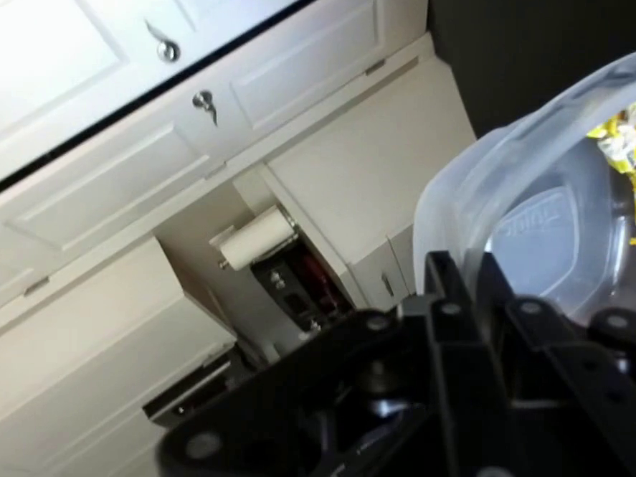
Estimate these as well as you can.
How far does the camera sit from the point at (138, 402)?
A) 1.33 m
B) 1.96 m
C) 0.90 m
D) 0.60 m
B) 1.96 m
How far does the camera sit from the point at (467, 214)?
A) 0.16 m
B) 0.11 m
A) 0.16 m
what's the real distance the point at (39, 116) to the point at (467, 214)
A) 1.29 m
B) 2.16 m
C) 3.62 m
A) 1.29 m
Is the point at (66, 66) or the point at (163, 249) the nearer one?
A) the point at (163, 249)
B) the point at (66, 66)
B) the point at (66, 66)
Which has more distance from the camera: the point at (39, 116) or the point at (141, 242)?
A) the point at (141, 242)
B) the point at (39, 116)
A) the point at (141, 242)
